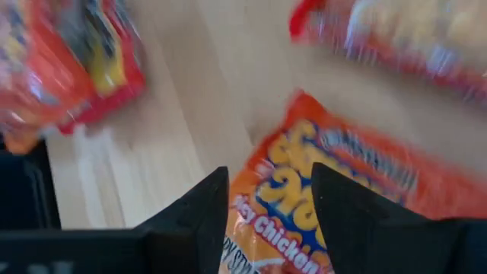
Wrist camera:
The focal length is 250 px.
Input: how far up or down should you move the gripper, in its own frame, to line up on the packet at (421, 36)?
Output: up: 0.060 metres
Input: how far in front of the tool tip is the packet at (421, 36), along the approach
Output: ~0.053 metres
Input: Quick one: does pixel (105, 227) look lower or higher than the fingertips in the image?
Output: lower
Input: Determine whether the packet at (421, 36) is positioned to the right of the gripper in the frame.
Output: yep
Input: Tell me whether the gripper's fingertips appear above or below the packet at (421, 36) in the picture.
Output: below
